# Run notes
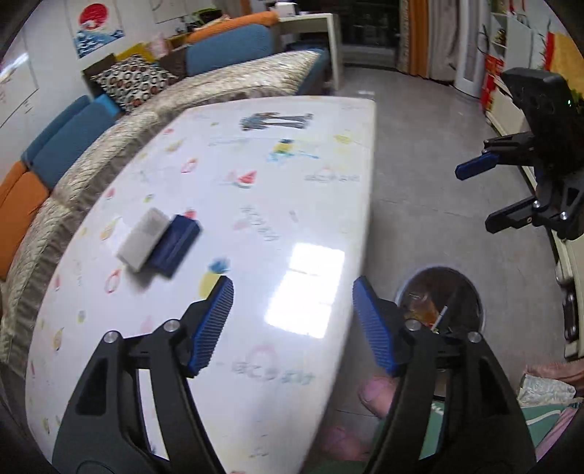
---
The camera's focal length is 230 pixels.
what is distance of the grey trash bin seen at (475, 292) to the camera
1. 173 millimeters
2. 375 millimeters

2

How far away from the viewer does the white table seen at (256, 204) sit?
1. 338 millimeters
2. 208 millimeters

1

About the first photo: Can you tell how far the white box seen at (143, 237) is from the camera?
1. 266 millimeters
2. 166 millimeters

1

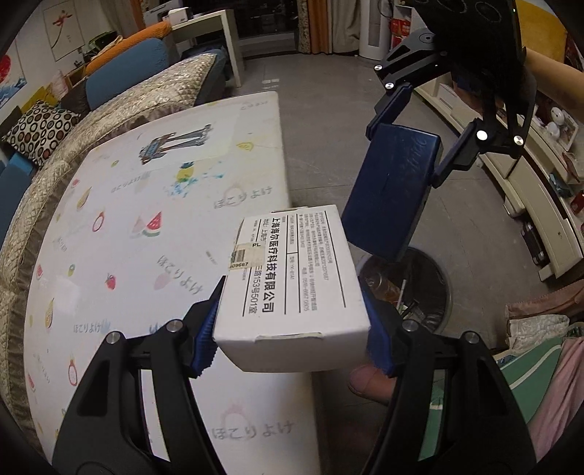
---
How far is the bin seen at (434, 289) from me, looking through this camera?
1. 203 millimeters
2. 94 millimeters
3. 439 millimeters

3

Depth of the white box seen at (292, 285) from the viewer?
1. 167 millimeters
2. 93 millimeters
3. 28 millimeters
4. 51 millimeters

2

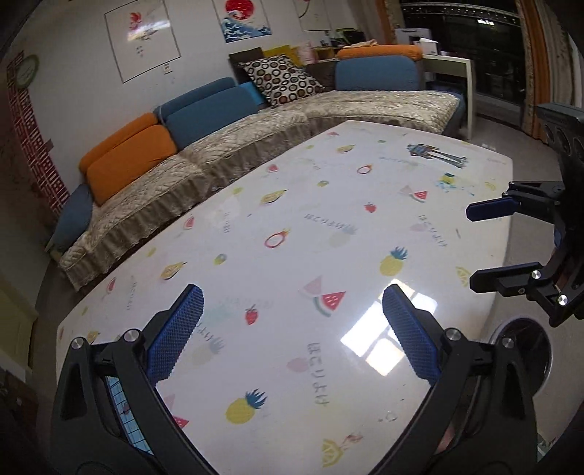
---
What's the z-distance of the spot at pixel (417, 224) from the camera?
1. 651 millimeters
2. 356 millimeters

2

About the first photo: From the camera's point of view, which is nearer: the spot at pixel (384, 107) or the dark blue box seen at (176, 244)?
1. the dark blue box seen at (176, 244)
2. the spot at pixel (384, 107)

1

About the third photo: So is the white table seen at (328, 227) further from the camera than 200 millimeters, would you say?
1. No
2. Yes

2

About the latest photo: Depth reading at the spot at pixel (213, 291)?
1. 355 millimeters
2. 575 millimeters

1

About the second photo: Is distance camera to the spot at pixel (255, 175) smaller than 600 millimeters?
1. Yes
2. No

1

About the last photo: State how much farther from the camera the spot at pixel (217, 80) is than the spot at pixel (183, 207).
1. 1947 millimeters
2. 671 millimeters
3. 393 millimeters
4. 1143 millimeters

2

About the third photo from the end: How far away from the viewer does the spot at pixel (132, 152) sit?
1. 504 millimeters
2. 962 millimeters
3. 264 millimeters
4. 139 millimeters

2

